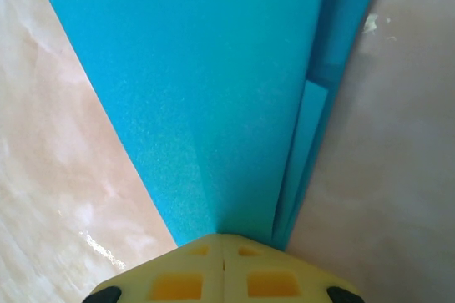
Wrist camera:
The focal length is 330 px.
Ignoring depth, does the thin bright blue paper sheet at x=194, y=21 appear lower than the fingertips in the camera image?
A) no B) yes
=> A)
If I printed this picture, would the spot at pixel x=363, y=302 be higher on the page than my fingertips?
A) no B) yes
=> A)
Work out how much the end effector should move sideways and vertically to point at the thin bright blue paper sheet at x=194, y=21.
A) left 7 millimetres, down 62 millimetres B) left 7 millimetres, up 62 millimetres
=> B)
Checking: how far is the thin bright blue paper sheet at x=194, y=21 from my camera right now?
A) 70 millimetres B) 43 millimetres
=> A)
